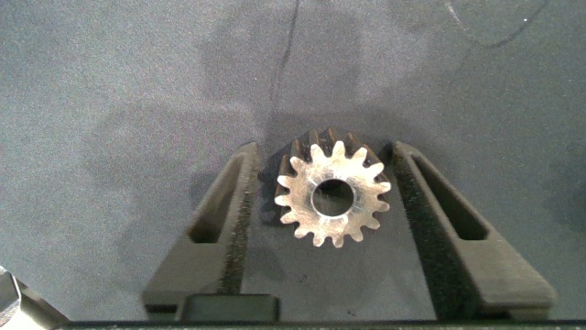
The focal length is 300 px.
How much distance separates the camera from the point at x=91, y=308?
a) 28.3 centimeters
b) 15.3 centimeters
b)
Range to the smaller gear located at x=333, y=196?
a) 6.9 centimeters
b) 11.4 centimeters
b)
If I drew a straight line from the smaller gear located at x=333, y=196 to the point at x=187, y=107, how long would it be?
a) 1.5 centimeters
b) 2.5 centimeters
c) 6.8 centimeters
d) 4.1 centimeters
c)
Guess how far the point at x=567, y=236 is from the lens.
a) 65.3 centimeters
b) 30.0 centimeters
c) 13.8 centimeters
d) 6.3 centimeters
c)
Find the real distance, not the image one, between the point at x=507, y=166 and the point at x=567, y=236.
a) 5.0 centimeters
b) 25.6 centimeters
c) 14.8 centimeters
d) 8.6 centimeters
a)
Is the point at x=146, y=212 less than 21 centimeters from the camera?
a) Yes
b) No
a)
